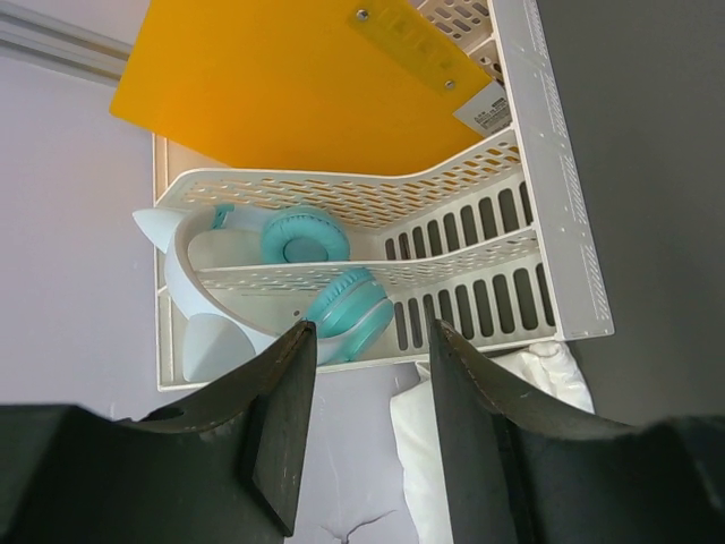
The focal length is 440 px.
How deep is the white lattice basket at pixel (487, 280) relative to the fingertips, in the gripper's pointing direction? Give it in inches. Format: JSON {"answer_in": 7.8}
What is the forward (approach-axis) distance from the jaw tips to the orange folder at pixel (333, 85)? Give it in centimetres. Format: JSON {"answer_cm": 25.2}
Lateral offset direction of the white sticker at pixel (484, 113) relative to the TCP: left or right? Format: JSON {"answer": "right"}
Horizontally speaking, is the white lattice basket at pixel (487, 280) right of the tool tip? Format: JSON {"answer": true}
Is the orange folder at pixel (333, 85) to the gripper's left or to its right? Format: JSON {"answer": "left"}
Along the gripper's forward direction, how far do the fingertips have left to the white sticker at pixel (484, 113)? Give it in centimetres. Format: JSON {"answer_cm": 25.6}
